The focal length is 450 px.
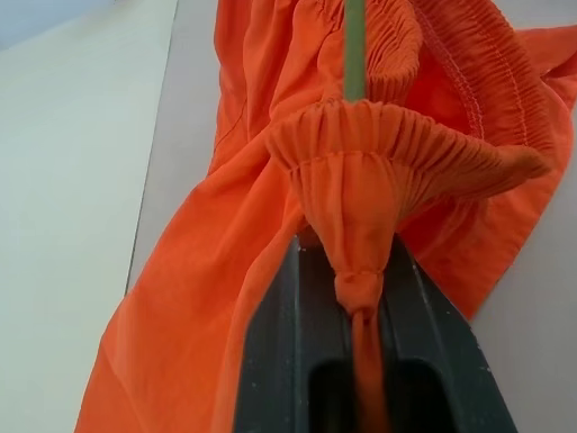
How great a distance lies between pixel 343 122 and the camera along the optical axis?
0.219 feet

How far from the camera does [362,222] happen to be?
6.5 centimetres

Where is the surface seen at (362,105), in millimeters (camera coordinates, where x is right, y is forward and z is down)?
(11, 66, -17)

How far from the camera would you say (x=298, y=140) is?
69 mm

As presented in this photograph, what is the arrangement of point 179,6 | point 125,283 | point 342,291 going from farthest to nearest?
1. point 179,6
2. point 125,283
3. point 342,291

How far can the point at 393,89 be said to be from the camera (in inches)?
3.70

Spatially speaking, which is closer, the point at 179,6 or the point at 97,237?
the point at 97,237

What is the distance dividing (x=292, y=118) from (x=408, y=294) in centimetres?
3.2

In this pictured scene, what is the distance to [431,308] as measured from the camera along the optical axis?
6.3 cm

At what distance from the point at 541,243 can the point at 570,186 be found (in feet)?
0.151

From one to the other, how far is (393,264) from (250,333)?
0.078ft

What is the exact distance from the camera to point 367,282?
0.064 metres

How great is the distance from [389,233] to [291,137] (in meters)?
0.021

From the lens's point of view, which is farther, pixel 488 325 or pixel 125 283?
pixel 125 283

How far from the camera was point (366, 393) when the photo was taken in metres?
0.062

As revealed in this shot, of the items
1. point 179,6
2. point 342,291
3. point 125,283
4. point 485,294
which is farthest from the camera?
point 179,6

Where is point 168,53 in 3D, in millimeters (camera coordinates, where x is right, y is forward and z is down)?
(-146, 534, -198)

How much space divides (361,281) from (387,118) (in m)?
0.025

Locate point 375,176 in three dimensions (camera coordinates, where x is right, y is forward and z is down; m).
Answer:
(0.013, 0.066, -0.006)

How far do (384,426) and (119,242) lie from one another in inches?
13.65

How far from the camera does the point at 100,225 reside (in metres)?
0.395

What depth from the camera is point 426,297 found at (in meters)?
0.064

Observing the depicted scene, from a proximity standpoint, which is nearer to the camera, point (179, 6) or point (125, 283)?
point (125, 283)
